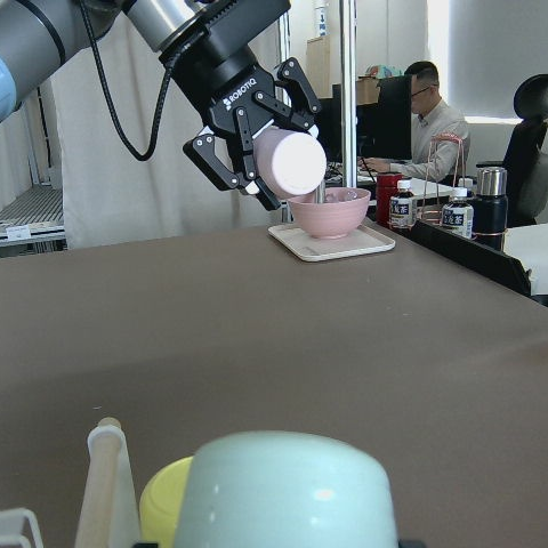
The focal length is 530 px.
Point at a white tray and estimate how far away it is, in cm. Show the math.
Position in the image: (364, 240)
Opposite edges: (281, 242), (394, 244)
Size in pixels = sqrt((394 - 281)^2 + (244 - 242)^2) = 113 px
True size ≈ 24.9 cm
Distance = focal length * true size / size in pixels = 530 * 24.9 / 113 = 116.8 cm
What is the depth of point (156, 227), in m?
1.961
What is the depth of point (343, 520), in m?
0.121
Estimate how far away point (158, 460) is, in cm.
53.6
